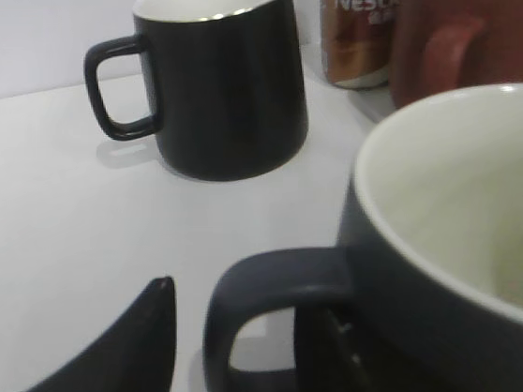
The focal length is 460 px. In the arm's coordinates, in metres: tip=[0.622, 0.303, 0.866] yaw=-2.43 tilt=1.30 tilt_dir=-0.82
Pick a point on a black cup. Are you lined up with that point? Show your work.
Black cup: at (216, 40)
Where the gripper would land, going straight down: (242, 368)
Gap right in the picture ≈ -0.004 m
Gap up in the picture ≈ 0.127 m
Picture right, in the arm's axes = (cos(yaw), sin(yaw)) = (cos(-2.43), sin(-2.43)) = (-0.757, -0.653)
Picture up, in the arm's axes = (-sin(yaw), cos(yaw)) = (0.653, -0.757)
Move = gap right × picture right + gap up × picture up = -0.004 × (-0.757, -0.653) + 0.127 × (0.653, -0.757) = (0.086, -0.094) m
Goal = tip + move = (0.622, 0.303) + (0.086, -0.094) = (0.708, 0.209) m
Length of the move = √(0.086² + (-0.094)²) = 0.127 m
Lined up (within 0.02 m)? 0.127 ≥ 0.02, so no
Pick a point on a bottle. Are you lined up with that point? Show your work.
Bottle: at (359, 6)
Where the gripper would land, going straight down: (242, 368)
Gap right in the picture ≈ 0.079 m
Gap up in the picture ≈ 0.214 m
Picture right, in the arm's axes = (cos(yaw), sin(yaw)) = (cos(-2.43), sin(-2.43)) = (-0.757, -0.653)
Picture up, in the arm's axes = (-sin(yaw), cos(yaw)) = (0.653, -0.757)
Move = gap right × picture right + gap up × picture up = 0.079 × (-0.757, -0.653) + 0.214 × (0.653, -0.757) = (0.080, -0.214) m
Goal = tip + move = (0.622, 0.303) + (0.080, -0.214) = (0.702, 0.089) m
Length of the move = √(0.080² + (-0.214)²) = 0.228 m
Lined up (within 0.02 m)? 0.228 ≥ 0.02, so no
